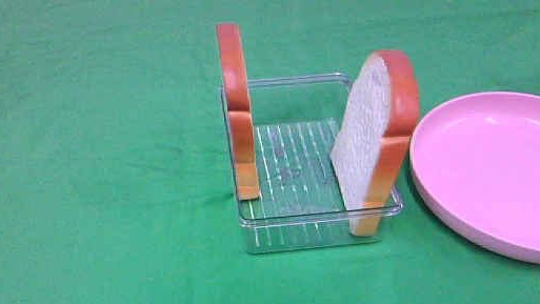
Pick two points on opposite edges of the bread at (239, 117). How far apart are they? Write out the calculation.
True size ≈ 15.1 cm
Opposite edges: (227, 23), (250, 198)
Size in the image = √((250 − 227)² + (198 − 23)²) = 177 px
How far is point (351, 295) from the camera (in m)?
0.420
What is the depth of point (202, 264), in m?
0.441
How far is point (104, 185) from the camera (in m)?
0.505
